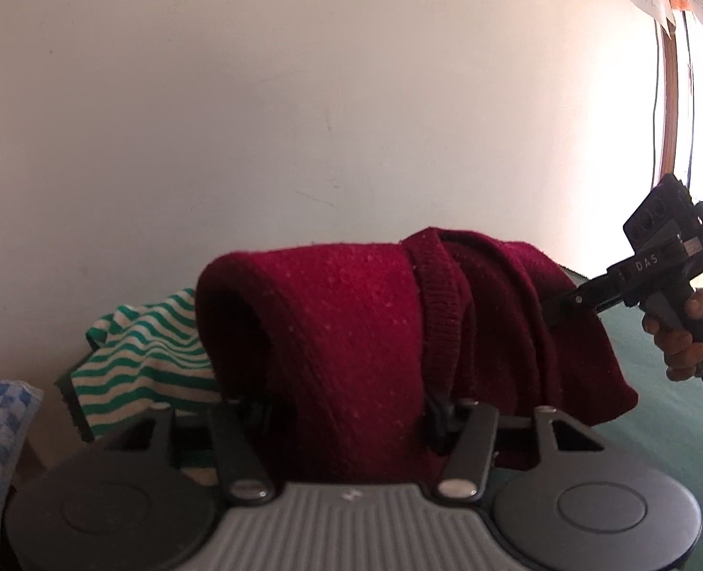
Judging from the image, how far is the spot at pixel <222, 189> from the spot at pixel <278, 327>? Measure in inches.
roughly 13.5 inches

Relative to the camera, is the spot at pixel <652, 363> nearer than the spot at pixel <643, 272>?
nope

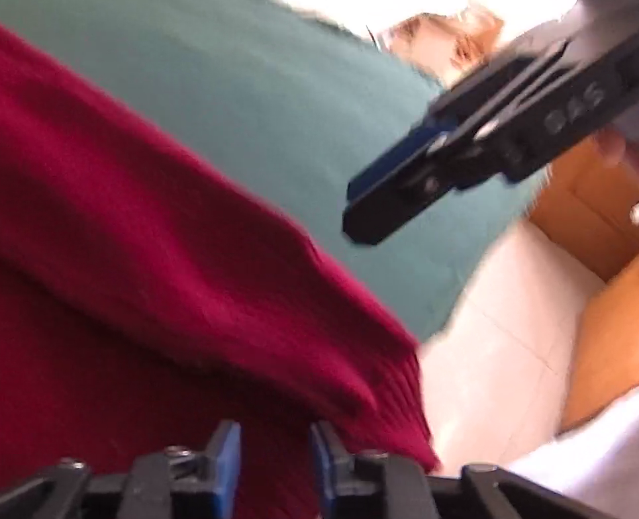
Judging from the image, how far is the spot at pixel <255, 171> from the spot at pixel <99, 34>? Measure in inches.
roughly 8.4 inches

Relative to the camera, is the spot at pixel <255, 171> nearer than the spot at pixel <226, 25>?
yep

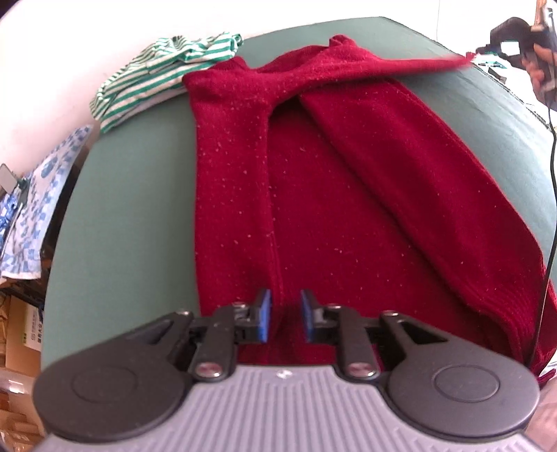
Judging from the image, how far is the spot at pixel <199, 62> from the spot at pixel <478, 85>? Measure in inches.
roughly 19.9 inches

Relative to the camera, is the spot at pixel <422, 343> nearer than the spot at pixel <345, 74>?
yep

